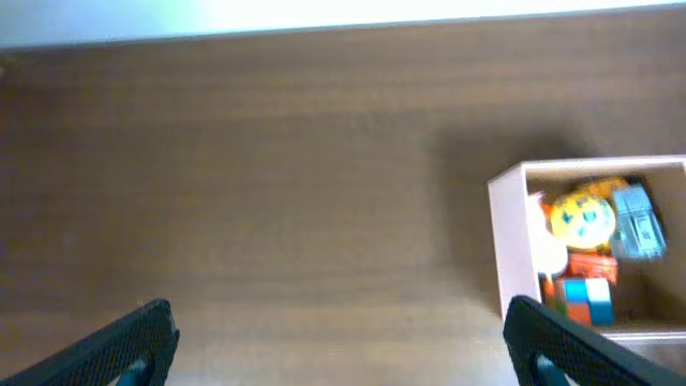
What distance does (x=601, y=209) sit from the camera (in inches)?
15.53

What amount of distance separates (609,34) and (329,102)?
44.0 centimetres

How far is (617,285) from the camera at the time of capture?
0.451 meters

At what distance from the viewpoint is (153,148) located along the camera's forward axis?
0.527m

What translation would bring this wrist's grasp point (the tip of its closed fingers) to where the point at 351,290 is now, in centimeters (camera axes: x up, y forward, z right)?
(-9.6, 37.6, 0.8)

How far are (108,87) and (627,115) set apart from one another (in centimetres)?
79.2

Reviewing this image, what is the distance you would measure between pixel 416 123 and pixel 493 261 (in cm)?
22.1

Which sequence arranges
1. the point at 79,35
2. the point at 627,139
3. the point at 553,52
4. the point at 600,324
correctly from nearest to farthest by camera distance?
the point at 600,324, the point at 627,139, the point at 553,52, the point at 79,35

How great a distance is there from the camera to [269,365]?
1.500 ft

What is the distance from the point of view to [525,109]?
509mm

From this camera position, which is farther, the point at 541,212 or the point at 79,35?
the point at 79,35

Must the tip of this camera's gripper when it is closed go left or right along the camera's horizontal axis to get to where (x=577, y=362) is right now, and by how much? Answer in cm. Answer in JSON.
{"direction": "right", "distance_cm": 4.6}

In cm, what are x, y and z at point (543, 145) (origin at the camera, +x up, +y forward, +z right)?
(7.0, 49.7, 28.5)

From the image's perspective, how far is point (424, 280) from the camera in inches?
18.47

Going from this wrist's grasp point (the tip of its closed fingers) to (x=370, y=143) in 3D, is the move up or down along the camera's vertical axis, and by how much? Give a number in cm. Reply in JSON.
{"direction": "up", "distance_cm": 10.8}

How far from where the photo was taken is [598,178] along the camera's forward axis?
462mm

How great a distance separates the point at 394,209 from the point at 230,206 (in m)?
0.235

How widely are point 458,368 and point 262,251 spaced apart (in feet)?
0.991

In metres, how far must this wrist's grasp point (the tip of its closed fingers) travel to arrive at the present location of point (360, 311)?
0.391

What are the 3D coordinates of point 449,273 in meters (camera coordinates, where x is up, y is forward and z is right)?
(-0.108, 0.469, 0.140)

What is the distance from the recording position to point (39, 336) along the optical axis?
480 mm

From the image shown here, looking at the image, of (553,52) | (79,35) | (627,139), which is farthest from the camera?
(79,35)

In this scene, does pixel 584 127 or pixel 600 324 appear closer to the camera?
pixel 600 324

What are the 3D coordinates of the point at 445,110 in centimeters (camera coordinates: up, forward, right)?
(12.3, 51.5, 14.7)

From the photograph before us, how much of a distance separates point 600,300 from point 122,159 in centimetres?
67.4

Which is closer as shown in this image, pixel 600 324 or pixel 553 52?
pixel 600 324

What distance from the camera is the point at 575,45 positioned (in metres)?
0.525
